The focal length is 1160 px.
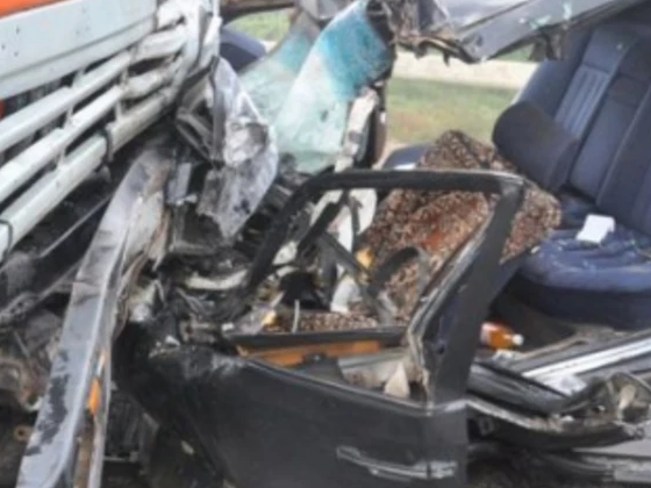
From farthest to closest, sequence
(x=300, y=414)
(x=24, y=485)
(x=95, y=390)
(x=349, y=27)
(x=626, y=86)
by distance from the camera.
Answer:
1. (x=626, y=86)
2. (x=349, y=27)
3. (x=300, y=414)
4. (x=95, y=390)
5. (x=24, y=485)

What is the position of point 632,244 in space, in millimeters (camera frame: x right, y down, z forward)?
(1114, -1, 4371)

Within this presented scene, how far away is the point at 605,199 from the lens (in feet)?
15.2

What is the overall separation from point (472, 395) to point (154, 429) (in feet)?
3.11

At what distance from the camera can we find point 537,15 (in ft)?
11.4

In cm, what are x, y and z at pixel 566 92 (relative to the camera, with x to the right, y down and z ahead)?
(100, -63, 495)

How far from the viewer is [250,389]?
117 inches

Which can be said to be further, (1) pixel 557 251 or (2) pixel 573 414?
(1) pixel 557 251

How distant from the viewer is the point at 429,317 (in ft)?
9.94

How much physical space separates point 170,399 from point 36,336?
58cm

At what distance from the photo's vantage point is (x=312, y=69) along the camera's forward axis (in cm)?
386

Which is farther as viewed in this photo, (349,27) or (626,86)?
(626,86)

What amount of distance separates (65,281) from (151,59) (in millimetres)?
807

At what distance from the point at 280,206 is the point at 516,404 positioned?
0.99m

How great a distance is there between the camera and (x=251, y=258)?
149 inches

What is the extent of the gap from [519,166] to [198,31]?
142 cm

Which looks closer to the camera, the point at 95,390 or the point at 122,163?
the point at 95,390

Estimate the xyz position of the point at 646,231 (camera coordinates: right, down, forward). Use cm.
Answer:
(118, -5, 442)

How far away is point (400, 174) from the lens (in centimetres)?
328

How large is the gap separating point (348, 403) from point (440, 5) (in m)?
1.33

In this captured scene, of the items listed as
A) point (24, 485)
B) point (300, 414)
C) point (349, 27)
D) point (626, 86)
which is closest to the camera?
point (24, 485)

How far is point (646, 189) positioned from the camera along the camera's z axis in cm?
444

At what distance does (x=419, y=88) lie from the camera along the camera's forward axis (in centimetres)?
1067
